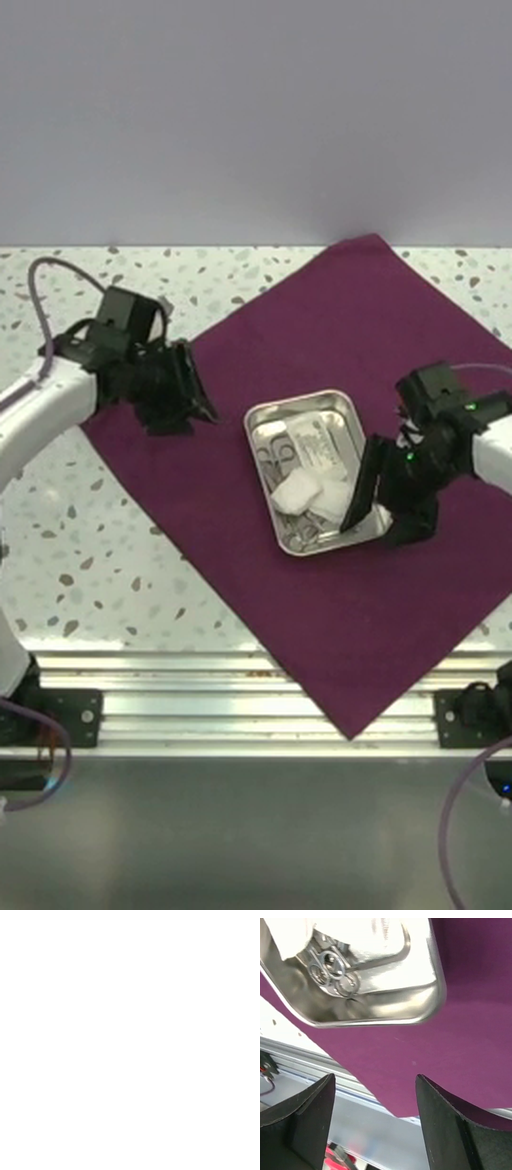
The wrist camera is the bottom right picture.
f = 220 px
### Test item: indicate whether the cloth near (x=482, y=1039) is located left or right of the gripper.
right

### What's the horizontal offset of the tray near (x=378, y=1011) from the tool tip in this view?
right by 0.3 cm

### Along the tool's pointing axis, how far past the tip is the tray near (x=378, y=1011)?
9.6 cm

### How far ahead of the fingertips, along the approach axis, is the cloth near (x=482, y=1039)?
5.1 cm

